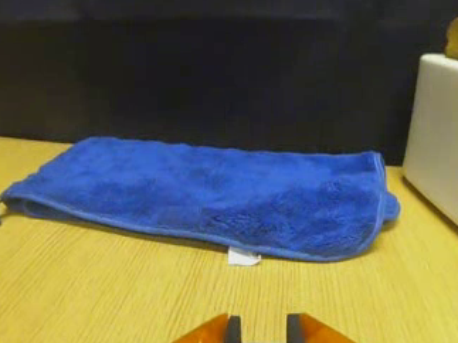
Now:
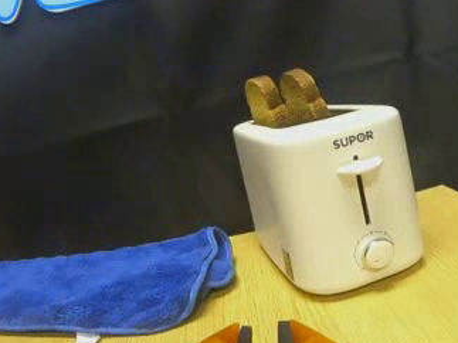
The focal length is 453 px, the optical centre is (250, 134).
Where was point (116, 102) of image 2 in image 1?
out of view
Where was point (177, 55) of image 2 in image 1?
out of view
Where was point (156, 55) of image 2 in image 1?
out of view
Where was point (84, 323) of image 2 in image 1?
[244, 237]
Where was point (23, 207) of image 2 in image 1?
[149, 83]
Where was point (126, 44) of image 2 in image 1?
out of view
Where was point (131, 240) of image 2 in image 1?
[259, 146]
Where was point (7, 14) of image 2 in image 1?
out of view
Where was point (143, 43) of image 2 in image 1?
out of view
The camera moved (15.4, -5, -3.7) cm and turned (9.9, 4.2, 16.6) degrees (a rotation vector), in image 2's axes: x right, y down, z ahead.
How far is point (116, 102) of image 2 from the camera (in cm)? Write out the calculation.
Same point in image 1: out of view, so can't triangulate
Depth: about 57.8 cm
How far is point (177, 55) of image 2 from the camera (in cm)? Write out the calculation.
Same point in image 1: out of view, so can't triangulate
Depth: about 58.5 cm
